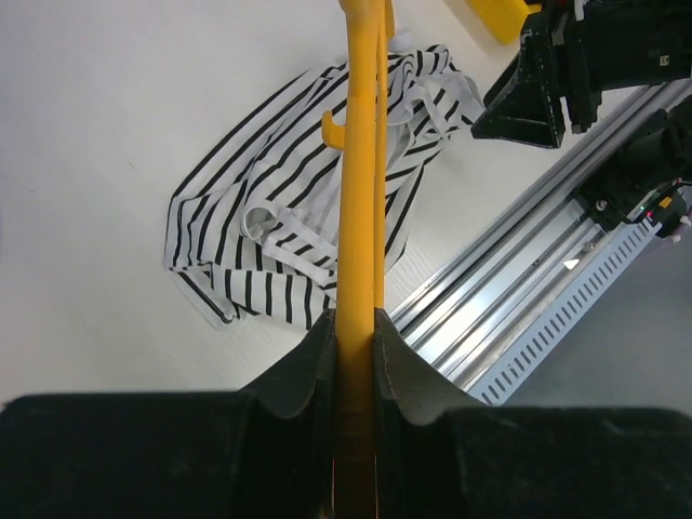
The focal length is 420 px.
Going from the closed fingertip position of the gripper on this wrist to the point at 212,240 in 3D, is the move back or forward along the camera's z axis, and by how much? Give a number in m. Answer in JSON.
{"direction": "forward", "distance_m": 0.218}

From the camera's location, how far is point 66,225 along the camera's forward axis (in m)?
0.38

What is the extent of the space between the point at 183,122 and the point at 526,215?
395 millimetres

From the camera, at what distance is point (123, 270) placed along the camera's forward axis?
387 millimetres

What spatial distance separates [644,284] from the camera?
52.9 cm

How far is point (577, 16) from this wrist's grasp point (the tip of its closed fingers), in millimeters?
250

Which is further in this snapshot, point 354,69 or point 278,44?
point 278,44

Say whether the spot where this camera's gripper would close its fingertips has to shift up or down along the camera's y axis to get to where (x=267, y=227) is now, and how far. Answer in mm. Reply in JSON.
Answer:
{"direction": "up", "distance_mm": 48}

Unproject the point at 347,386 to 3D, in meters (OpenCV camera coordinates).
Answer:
(-0.001, 0.032, 0.107)

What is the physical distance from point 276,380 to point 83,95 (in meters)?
0.43

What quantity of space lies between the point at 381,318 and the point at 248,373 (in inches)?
12.18

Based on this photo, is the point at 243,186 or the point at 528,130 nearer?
the point at 528,130

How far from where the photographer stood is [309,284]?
1.280ft

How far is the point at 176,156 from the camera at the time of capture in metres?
0.41

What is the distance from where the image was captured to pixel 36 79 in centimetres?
38.8

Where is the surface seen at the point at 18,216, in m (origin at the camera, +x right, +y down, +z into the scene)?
(-0.296, -0.039, 0.371)

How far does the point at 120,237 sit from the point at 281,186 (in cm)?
15.7

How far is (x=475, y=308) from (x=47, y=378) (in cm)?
41.8

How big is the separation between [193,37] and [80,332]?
30.9 cm

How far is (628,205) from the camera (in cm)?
52.2

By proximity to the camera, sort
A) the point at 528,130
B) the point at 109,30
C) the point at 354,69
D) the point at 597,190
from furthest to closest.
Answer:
the point at 597,190 > the point at 109,30 > the point at 528,130 > the point at 354,69

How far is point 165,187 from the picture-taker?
40.5 cm

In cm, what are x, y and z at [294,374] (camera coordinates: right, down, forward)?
(-1.2, 2.3, 8.5)

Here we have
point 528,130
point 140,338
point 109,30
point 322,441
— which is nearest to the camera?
point 322,441

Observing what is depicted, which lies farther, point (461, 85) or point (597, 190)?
point (597, 190)

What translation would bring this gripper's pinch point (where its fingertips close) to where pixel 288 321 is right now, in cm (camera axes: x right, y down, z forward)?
(-6.0, 3.8, 24.3)

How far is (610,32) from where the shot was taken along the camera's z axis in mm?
266
